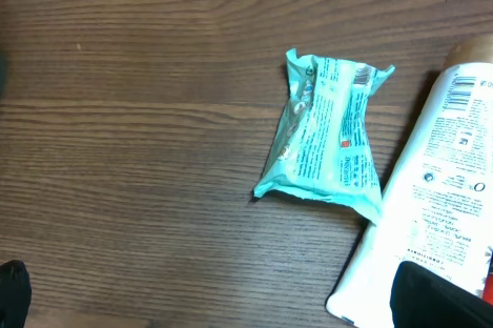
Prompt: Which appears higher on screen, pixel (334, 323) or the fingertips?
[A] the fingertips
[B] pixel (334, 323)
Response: A

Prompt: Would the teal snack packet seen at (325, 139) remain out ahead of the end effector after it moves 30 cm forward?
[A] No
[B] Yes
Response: A

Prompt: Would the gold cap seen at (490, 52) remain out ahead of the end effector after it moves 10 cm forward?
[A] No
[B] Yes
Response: B

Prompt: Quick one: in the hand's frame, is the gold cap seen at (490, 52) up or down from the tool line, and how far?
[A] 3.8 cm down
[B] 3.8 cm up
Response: B

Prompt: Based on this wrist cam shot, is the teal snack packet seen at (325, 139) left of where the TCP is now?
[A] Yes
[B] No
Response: B

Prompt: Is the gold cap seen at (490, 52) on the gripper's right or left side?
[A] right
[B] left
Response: A

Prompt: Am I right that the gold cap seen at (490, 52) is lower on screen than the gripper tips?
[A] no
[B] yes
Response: A

